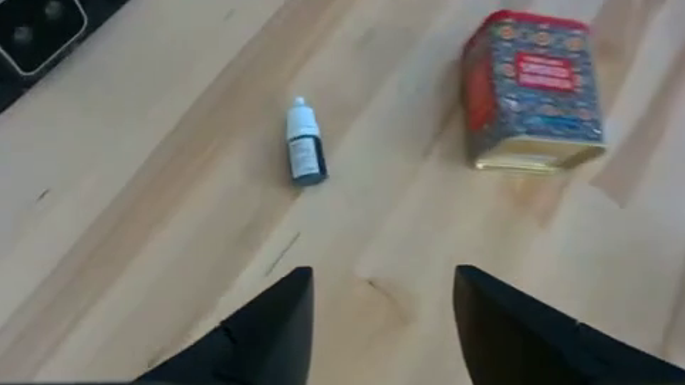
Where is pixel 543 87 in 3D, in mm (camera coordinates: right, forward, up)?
(111, 255, 58)

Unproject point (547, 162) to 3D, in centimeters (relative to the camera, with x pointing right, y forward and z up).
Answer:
(12.4, 27.7, 1.8)

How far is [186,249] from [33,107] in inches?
4.05

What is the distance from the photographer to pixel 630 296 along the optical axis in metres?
0.28

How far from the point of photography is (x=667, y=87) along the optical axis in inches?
13.28

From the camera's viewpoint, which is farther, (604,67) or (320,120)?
(604,67)

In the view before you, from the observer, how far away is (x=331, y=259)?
24.6 cm

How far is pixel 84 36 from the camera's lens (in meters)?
0.24

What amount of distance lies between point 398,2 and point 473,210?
14.2cm

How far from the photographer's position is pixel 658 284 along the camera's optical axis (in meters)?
0.29

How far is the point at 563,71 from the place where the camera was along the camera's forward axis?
261mm

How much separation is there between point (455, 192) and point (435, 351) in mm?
92

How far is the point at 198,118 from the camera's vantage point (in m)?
0.25

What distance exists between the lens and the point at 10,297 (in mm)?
207

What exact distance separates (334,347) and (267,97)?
0.460ft

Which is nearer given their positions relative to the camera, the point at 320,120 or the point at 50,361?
the point at 50,361

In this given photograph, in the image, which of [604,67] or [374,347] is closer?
[374,347]

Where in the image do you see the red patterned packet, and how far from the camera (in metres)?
(533, 88), 0.253 metres
